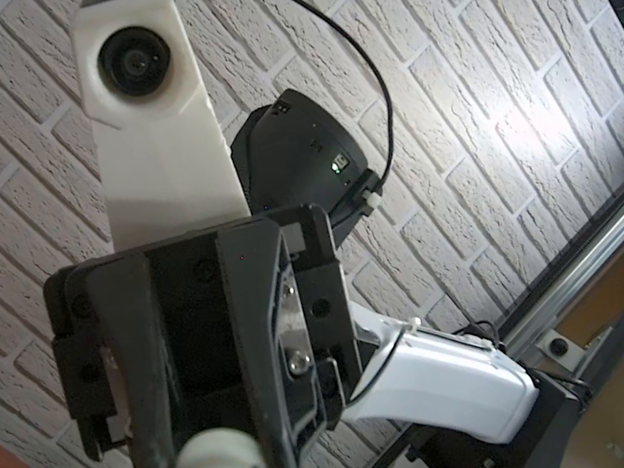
Measure the point at <68, 116> to the point at <100, 59>, straight line.
[A] 89.1 centimeters
[B] 156.6 centimeters
[C] 275.0 centimeters
[D] 50.7 centimeters
-> D
Which is nearer to us in this shot, the point at <484, 184> or the point at <68, 116>?
[A] the point at <484, 184>
[B] the point at <68, 116>
-> B
How far from the camera would you say the point at <534, 259> is?
[A] 126.5 centimeters
[B] 88.1 centimeters
[C] 181.6 centimeters
-> B
Please verify whether the lens is less than 10 centimeters from the point at <204, 245>.
[A] No
[B] Yes
-> A
I need the actual distance from the point at <204, 245> to the point at <484, 184>, not the on-screen one.
[A] 70.3 centimeters
[B] 49.7 centimeters
-> A
Can you tell how far the point at <46, 120> is from the camera?
[A] 57.6 centimeters
[B] 31.0 centimeters
-> A
